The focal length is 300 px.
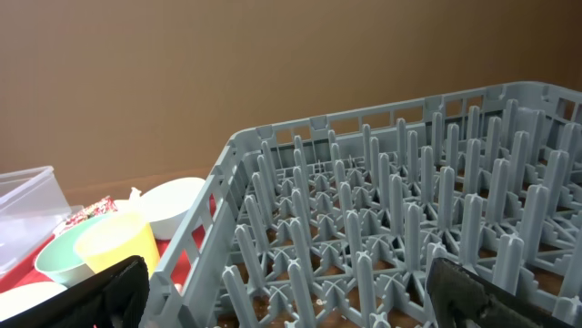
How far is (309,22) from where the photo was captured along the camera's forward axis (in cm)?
52.5

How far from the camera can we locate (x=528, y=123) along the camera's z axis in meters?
0.44

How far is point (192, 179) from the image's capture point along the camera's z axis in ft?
1.61

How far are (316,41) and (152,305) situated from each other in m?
0.48

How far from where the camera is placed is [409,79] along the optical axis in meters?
0.56

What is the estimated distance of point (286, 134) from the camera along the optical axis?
1.675ft

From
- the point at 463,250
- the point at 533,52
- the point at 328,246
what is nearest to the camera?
the point at 463,250

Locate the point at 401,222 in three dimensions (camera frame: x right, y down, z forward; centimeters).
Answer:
(12.7, 6.6, 33.0)

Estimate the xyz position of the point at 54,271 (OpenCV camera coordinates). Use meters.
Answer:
(-0.276, 0.128, 0.344)

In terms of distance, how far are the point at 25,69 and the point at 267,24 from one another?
19.61 inches

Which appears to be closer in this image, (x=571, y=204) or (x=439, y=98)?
(x=571, y=204)

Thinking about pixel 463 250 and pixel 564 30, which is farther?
pixel 564 30

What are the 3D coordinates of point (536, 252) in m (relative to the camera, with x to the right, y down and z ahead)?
(0.231, 0.083, 0.271)

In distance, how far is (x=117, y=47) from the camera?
561 mm

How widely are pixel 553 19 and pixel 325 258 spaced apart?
57.7 centimetres

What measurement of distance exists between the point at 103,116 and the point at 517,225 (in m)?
0.73

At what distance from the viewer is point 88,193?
0.66m

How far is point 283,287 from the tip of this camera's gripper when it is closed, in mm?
212

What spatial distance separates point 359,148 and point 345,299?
27.9 cm

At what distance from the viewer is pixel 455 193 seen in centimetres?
38.2

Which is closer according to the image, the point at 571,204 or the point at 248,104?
the point at 571,204

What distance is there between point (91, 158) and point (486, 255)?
760 mm

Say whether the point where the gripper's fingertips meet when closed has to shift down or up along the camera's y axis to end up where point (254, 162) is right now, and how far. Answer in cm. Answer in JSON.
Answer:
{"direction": "up", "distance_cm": 3.6}

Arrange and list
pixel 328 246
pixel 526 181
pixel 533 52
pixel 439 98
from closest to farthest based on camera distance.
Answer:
pixel 328 246, pixel 526 181, pixel 439 98, pixel 533 52

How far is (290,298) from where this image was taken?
0.940 ft

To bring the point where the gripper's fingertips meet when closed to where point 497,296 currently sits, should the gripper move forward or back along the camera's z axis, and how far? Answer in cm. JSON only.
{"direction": "back", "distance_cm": 2.8}

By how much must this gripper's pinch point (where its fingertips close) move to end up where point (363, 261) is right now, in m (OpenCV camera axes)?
(0.055, 0.037, 0.121)
